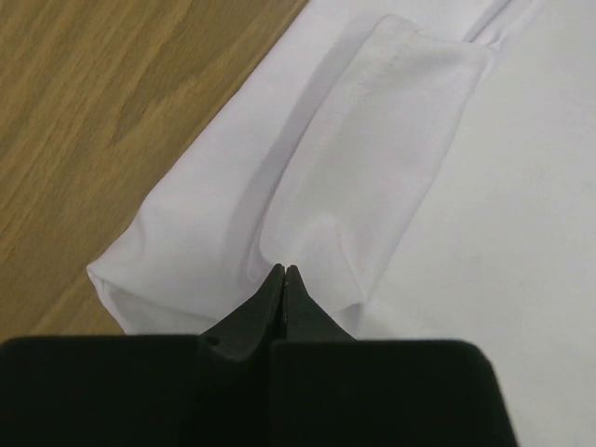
I wonder if the spot at pixel <21, 33> is further away from the camera than the spot at pixel <229, 335>.
[A] Yes
[B] No
A
Please determine how far apart the spot at pixel <21, 33> and the spot at pixel <229, 335> are.
[A] 185 mm
[B] 403 mm
A
How far is the spot at pixel <305, 144> from me, looking through this camera?
[A] 378 mm
[B] 185 mm
[C] 91 mm
[D] 772 mm
B
If I drew a straight line from the spot at pixel <296, 290> to the spot at pixel <425, 169>, how long would it be?
[A] 28 mm
[B] 57 mm
[C] 114 mm
C
Find the distance between the spot at pixel <67, 279> and the camera.
[A] 300 mm
[B] 72 mm
[C] 115 mm
[D] 186 mm
D
How far off is the spot at pixel <425, 169> from whoever took this picture?
[A] 190 mm
[B] 420 mm
[C] 625 mm
[D] 283 mm
A
Does the gap between the lens and the spot at pixel <363, 157> exceed 400 mm?
[A] No
[B] Yes
A
Please verify whether the lens is less than 83 mm from the spot at pixel <296, 290>.
[A] Yes
[B] No
B
